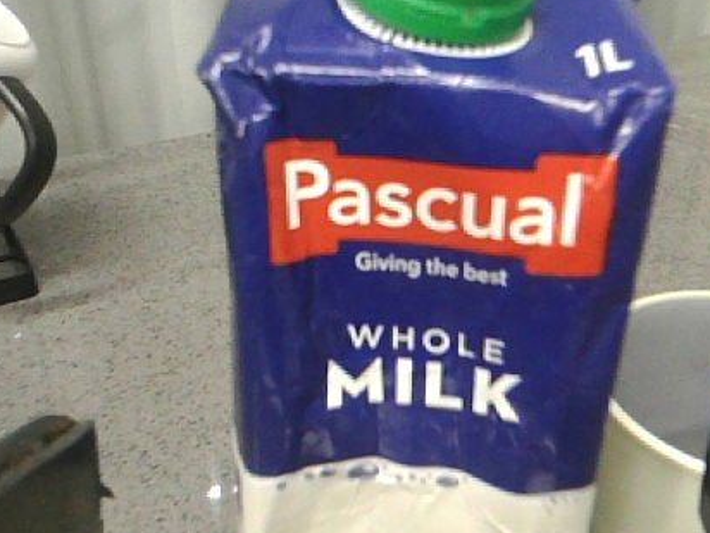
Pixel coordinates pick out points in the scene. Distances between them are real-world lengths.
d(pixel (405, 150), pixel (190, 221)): 38 cm
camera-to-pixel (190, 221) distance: 50 cm
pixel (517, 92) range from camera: 12 cm
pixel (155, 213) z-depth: 51 cm
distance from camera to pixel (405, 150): 13 cm
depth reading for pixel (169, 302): 42 cm
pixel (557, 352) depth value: 14 cm
